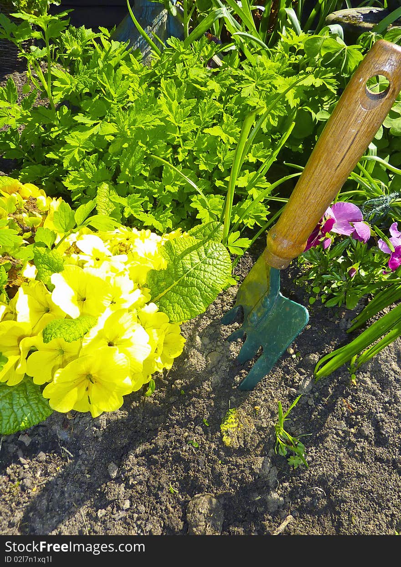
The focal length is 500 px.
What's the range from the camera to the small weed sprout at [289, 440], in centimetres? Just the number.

36.6

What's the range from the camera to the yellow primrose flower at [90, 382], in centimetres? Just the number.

30.0

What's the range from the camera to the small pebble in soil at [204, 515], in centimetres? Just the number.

33.1

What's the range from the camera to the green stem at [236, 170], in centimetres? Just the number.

32.3

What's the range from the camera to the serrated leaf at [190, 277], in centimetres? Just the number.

32.8

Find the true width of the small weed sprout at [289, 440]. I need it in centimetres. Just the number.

2.1

